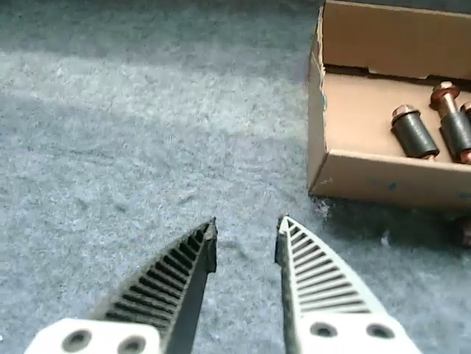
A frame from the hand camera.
The overall length of the copper bolt near (x=445, y=92) works out to 3cm.
Taking depth into account, the copper bolt near (x=445, y=92) and the cardboard box near (x=391, y=44) are 6cm apart.
From the lens, the cardboard box is about 27cm away.
The copper bolt near (x=445, y=92) has a depth from the camera of 26cm.
